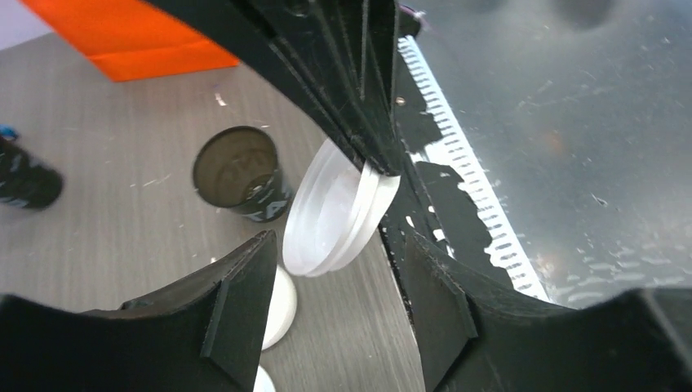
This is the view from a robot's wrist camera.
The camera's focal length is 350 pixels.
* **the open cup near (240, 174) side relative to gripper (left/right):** left
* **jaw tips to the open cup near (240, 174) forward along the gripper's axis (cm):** 20
